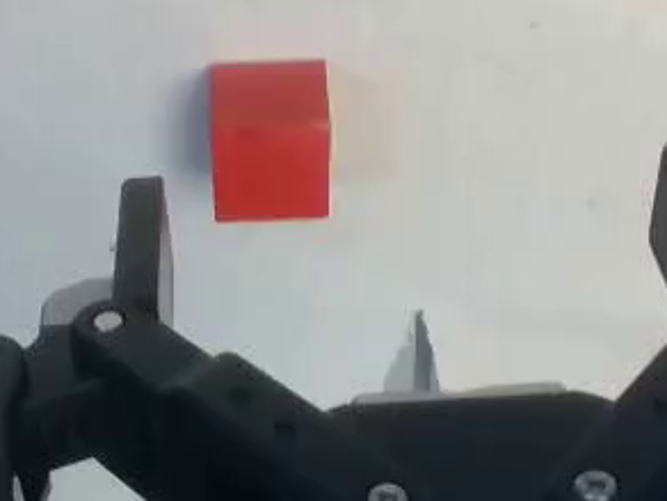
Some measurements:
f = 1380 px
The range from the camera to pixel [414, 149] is 64.7 centimeters.
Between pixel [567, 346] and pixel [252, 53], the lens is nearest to pixel [252, 53].
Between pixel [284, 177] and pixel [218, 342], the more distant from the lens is pixel [218, 342].
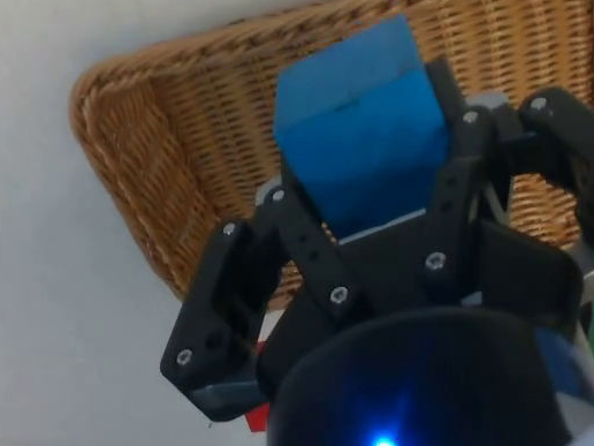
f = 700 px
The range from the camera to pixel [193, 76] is 38.7 centimeters.
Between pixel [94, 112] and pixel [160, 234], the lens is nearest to pixel [94, 112].
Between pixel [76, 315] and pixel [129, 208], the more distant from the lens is pixel [76, 315].
